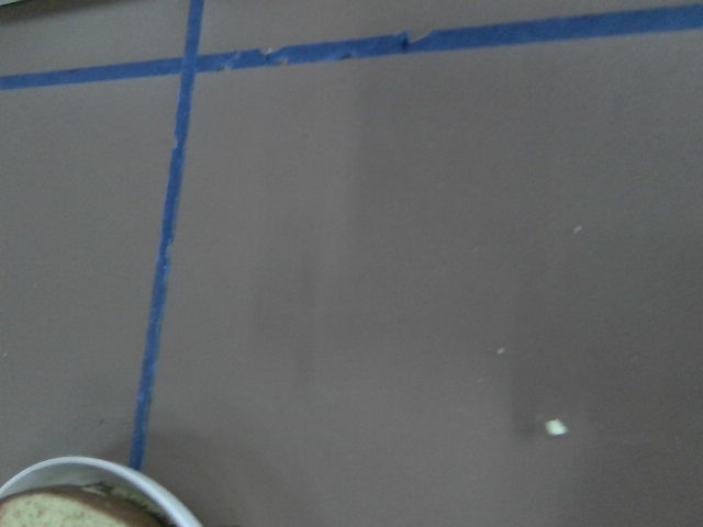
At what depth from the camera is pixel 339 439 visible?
239 mm

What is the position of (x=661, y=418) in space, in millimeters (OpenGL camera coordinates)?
(116, -59, -191)

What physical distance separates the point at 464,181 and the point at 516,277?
4.8 centimetres

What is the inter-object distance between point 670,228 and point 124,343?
0.28 m

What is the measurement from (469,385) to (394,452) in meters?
0.05

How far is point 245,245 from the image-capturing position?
0.27m

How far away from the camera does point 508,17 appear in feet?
0.74

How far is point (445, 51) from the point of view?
235mm

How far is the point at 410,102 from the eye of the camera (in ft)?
0.79

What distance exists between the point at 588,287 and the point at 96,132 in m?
0.29

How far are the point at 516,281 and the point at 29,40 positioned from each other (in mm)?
363

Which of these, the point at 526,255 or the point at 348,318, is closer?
the point at 526,255

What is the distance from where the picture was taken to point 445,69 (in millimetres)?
234

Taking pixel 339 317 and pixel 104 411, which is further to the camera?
pixel 104 411

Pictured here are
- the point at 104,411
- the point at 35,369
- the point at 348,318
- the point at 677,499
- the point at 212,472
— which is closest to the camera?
the point at 677,499

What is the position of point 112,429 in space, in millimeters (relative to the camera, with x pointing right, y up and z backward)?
(-138, -97, -292)

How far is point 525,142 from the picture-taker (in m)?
0.22

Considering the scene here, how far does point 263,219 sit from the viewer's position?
26.5cm

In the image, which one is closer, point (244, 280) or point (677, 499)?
point (677, 499)

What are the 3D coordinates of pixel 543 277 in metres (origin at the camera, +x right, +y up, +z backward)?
(0.079, -0.006, -0.210)

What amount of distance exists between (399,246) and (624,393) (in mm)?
109

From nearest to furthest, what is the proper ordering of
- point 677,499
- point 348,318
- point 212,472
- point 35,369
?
point 677,499 < point 348,318 < point 212,472 < point 35,369

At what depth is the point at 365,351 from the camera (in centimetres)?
23.8
